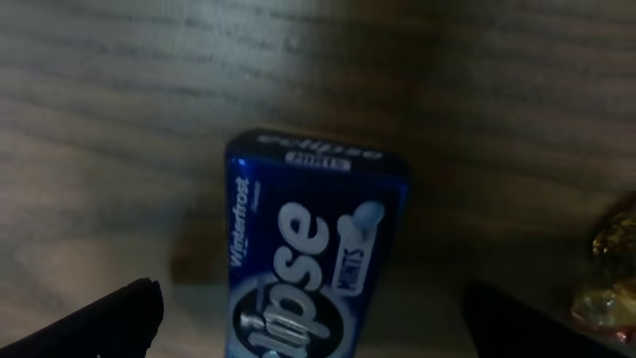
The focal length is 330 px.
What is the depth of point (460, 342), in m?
0.10
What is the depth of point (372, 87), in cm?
7.8
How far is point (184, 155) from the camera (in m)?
0.09
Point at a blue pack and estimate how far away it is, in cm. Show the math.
Location: (302, 248)
Edge pixels: (229, 243), (390, 243)
Size in the image = 390 − 229 = 161 px
Physical size ≈ 3.8 cm
Depth = focal length × physical size / size in the image = 330 × 3.8 / 161 = 7.8 cm
